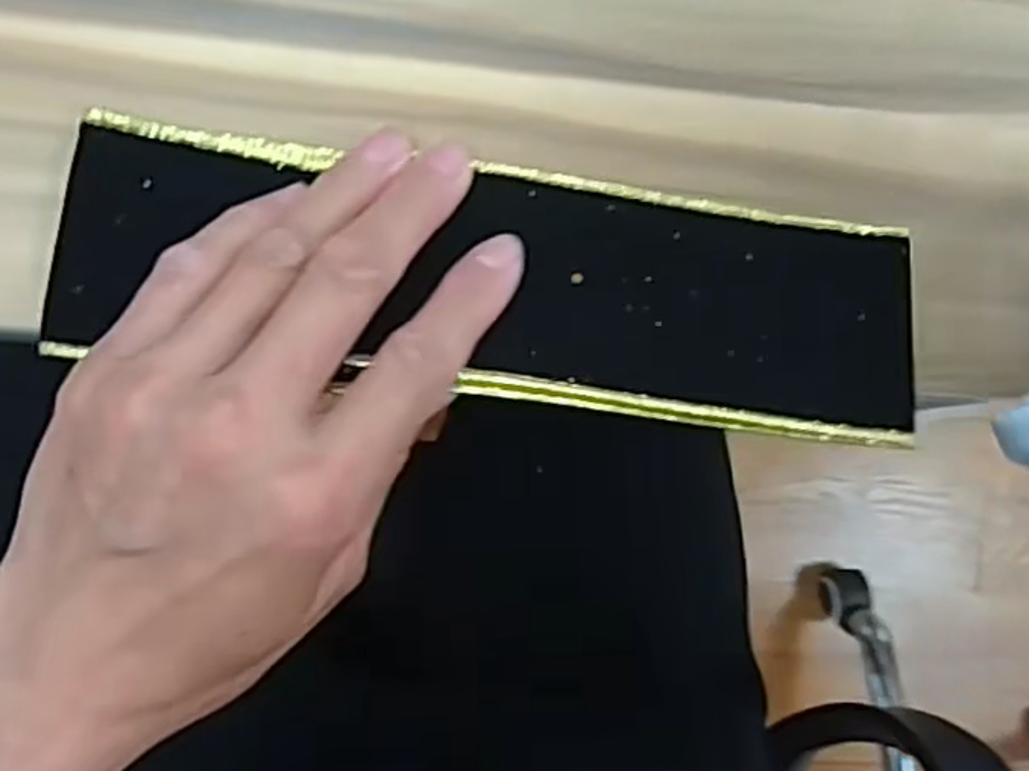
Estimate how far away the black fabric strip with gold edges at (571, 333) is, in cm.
24.9
